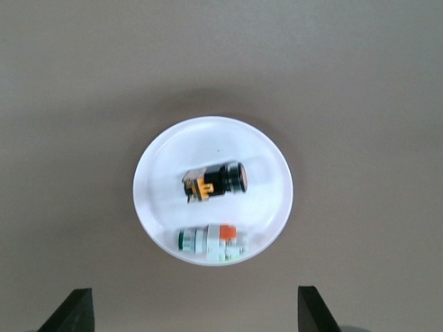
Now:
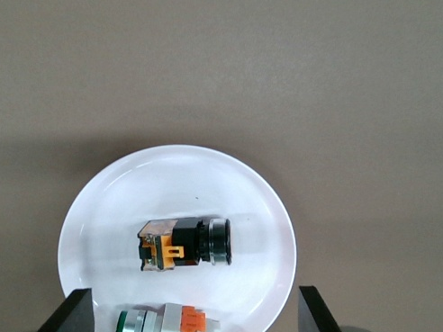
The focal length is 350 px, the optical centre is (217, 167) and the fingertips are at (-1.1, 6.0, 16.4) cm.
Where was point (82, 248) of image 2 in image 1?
[148, 194]
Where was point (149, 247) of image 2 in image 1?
[191, 188]
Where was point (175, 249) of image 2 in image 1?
[207, 186]
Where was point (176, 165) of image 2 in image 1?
[202, 129]
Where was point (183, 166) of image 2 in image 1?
[207, 129]
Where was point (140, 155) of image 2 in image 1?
[178, 126]
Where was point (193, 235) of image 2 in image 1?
[217, 176]
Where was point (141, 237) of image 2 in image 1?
[184, 181]
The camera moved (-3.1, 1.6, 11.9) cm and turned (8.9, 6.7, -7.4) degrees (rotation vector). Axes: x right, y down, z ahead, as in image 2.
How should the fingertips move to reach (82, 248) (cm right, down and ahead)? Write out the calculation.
In image 1: (148, 194)
Lens distortion: small
With the camera's turn undone = (148, 194) rotated by (-8.9, -6.7, 7.4) degrees = (95, 239)
Shift in x = 95 - 82 = 13 px
Pixels from centre = 95 - 217 = -122 px
Depth = (focal length × move right - pixels from centre × move ahead) / shift = (350 × (-3.1) - (-122) × 11.9) / 13 = (-1085 - (-1451.8)) / 13 = 366.8 / 13 = 28.2 cm
Right of the camera = (x - centre x) × depth / focal length = (82 - 217) × 28.2 / 350 = -10.9 cm
Down from the camera = (y - centre y) × depth / focal length = (248 - 167) × 28.2 / 350 = 6.5 cm
From the fingertips = (right, down, depth) - fingertips = (-10.9, 6.5, 28.2) - (-1.1, 6.0, 16.4) = (-9.8, 0.5, 11.8) cm
Between the fingers? no
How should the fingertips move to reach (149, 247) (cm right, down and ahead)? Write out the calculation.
In image 1: (191, 188)
Lens distortion: small, but there's too little parallax to triangulate reliably
Estimated depth ≈ 24.9 cm
Right of the camera = (x - centre x) × depth / focal length = (149 - 217) × 24.9 / 350 = -4.8 cm
Down from the camera = (y - centre y) × depth / focal length = (247 - 167) × 24.9 / 350 = 5.7 cm
From the fingertips = (right, down, depth) - fingertips = (-4.8, 5.7, 24.9) - (-1.1, 6.0, 16.4) = (-3.7, -0.3, 8.5) cm
Between the fingers? no
